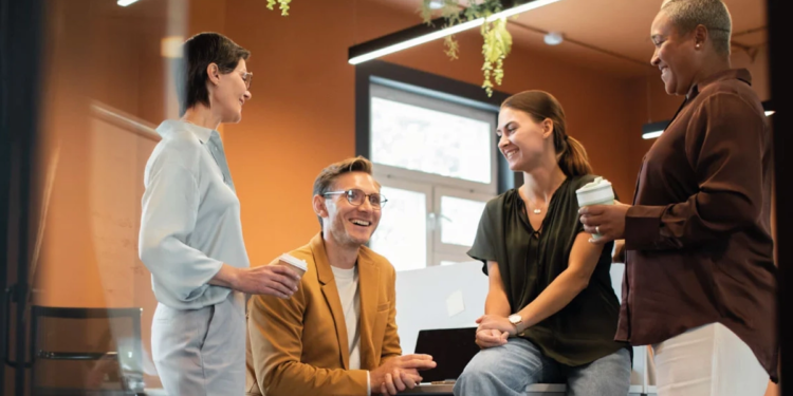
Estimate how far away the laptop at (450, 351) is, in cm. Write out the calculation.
Endpoints: (414, 351), (478, 351)
Actual size ≈ 19.4 cm
Size in pixels = 478 - 414 = 64 px
Focal length ≈ 820 px
Distance from the camera = focal length × actual size / size in pixels = 820 × 19.4 / 64 = 248.6 cm
